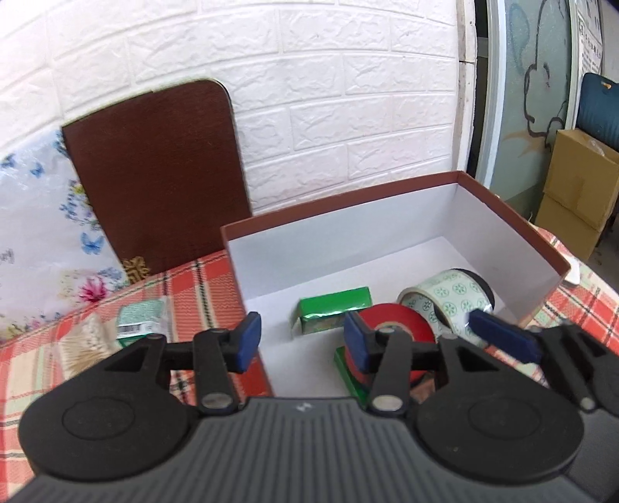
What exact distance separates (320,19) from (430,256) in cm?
35.8

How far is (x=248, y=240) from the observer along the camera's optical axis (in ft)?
0.840

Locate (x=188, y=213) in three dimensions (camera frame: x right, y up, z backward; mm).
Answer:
(-147, 48, -355)

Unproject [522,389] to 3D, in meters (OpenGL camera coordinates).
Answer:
(0.058, -0.037, -0.052)

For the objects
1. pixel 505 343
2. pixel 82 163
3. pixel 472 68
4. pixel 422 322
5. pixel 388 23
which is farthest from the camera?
pixel 472 68

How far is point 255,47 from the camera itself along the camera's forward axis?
0.298 metres

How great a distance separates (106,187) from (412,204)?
0.362 metres

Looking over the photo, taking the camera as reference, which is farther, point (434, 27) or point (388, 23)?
point (434, 27)

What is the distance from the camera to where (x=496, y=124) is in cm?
52.5

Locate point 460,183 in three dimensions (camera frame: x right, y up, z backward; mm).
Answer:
(191, 81, -303)

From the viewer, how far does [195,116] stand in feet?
0.978

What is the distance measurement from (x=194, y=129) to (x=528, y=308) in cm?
43.0

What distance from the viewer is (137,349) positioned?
8.0cm

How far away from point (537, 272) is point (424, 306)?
0.140m

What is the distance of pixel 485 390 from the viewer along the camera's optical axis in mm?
57

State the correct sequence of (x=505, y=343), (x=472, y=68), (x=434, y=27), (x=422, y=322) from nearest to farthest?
(x=505, y=343), (x=422, y=322), (x=434, y=27), (x=472, y=68)

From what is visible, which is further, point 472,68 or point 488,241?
point 472,68

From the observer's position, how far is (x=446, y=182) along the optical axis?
303 millimetres

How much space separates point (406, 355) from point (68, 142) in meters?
0.372

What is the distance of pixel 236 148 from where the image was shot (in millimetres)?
342

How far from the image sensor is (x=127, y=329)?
0.265 meters

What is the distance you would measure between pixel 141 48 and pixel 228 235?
9.99 inches

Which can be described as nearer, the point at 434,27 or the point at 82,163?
the point at 82,163
